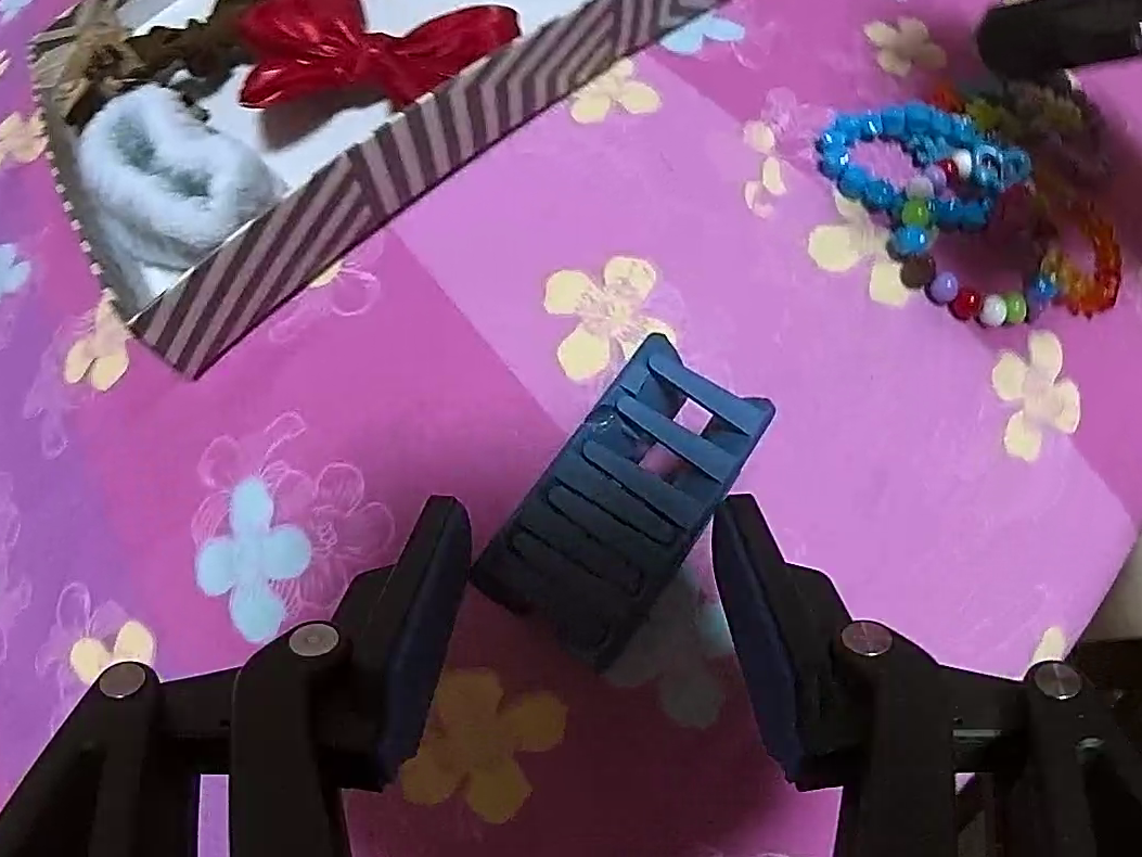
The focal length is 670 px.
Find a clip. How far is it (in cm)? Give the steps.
Location: (619, 517)
Endpoints: (541, 619), (705, 377)
Size in pixels = √((705 − 541)² + (619 − 377)²) = 292 px
Real size ≈ 5.5 cm
Depth = focal length × real size ÷ size in pixels = 670 × 5.5 ÷ 292 = 12.6 cm
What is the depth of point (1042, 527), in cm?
15.7
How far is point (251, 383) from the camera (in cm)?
17.9
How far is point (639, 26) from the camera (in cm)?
22.3
